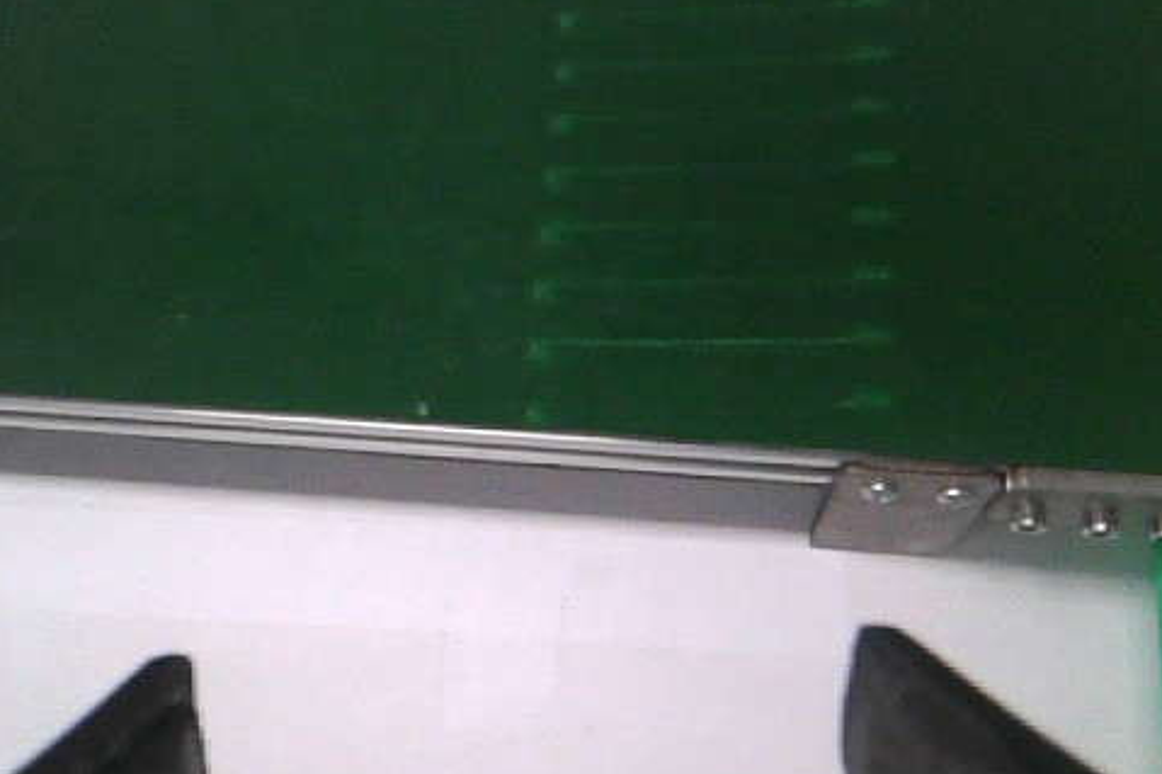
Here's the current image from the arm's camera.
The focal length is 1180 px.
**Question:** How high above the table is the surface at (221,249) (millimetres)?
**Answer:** 68

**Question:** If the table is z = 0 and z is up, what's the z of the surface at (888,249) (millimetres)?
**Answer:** 70

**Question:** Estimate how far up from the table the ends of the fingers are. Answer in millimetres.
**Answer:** 201

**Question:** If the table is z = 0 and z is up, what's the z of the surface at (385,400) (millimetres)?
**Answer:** 69

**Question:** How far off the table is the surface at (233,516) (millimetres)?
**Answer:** 0

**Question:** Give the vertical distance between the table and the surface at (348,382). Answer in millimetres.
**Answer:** 69

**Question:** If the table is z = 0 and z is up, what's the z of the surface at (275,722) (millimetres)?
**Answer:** 0

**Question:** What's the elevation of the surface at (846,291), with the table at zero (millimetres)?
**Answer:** 70

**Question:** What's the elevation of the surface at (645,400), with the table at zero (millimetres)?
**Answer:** 70

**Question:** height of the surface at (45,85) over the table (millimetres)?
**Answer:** 68

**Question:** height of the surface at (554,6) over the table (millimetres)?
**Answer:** 69

